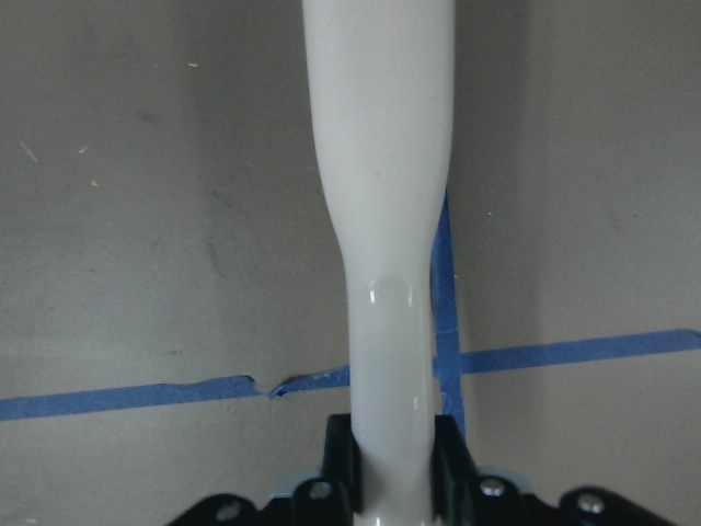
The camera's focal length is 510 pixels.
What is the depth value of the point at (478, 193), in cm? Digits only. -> 20.1
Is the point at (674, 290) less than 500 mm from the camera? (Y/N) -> Y
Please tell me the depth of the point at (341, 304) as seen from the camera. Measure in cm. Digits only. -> 21.1
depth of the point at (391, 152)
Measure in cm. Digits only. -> 13.0
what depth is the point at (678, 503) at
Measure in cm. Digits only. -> 23.3
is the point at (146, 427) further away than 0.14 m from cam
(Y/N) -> Y
